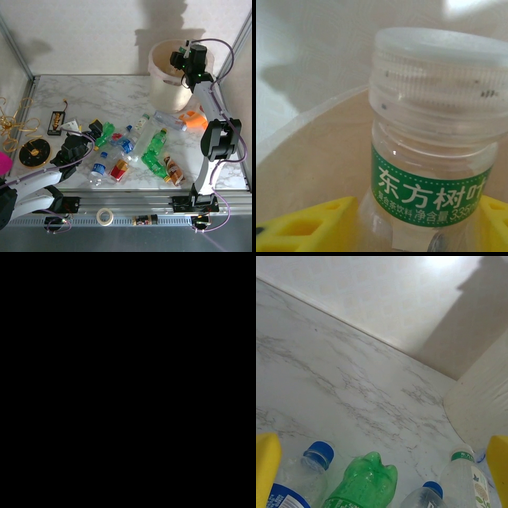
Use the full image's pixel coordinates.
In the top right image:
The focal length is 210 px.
Is the green neck label @ 425,195 less than 0.02 metres from the gripper's fingertips? Reply YES or NO.
=> NO.
